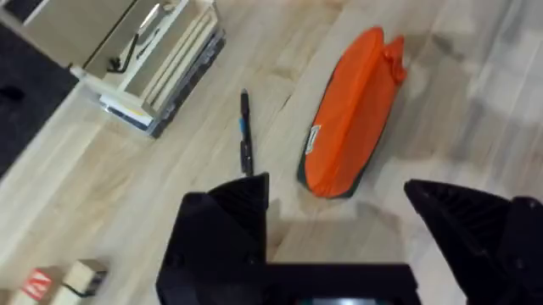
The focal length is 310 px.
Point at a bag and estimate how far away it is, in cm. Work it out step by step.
Location: (352, 114)
Edges: (317, 195), (384, 39)
Size in pixels = sqrt((384 - 317)^2 + (195 - 39)^2) = 170 px
True size ≈ 19.2 cm
Depth = focal length * true size / size in pixels = 310 * 19.2 / 170 = 35.0 cm
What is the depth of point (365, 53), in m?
0.34
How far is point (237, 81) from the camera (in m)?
0.46
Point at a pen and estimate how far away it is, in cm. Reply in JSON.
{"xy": [246, 131], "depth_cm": 42.7}
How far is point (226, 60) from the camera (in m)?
0.47
